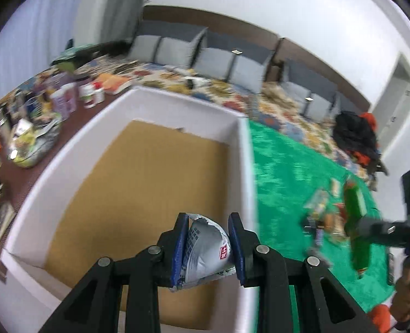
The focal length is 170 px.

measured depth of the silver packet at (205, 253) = 8.1 cm
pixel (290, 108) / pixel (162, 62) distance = 107.0 cm
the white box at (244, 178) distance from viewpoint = 26.8 cm
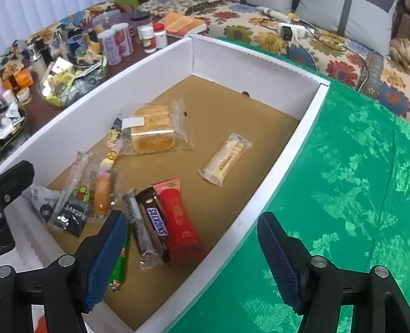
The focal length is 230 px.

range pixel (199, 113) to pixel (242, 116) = 8.1 cm
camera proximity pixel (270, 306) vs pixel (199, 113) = pixel (270, 306)
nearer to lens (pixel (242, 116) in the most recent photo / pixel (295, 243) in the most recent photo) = pixel (295, 243) in the most recent photo
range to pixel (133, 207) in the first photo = 27.8 cm
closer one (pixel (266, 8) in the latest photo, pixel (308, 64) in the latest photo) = pixel (308, 64) in the latest photo
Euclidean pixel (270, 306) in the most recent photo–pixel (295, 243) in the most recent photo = 20.9 cm
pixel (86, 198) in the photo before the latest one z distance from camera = 25.5 cm
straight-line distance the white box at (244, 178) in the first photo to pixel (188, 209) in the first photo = 12.0 cm
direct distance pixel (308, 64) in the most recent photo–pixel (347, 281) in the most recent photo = 81.2 cm
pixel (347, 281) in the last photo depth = 7.0 cm
